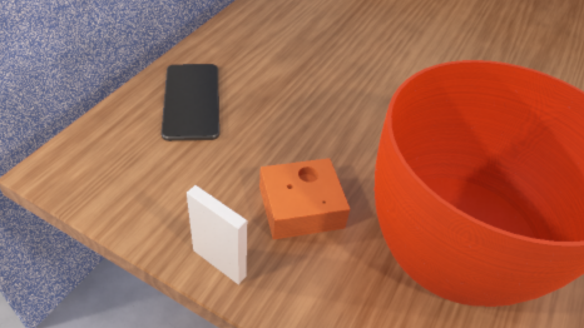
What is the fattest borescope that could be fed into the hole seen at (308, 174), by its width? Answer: approx. 2.3 cm
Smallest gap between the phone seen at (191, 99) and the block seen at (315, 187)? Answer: approx. 9.5 cm
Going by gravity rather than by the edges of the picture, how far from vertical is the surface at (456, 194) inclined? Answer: approx. 90°
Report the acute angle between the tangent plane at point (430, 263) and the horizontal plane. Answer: approx. 81°
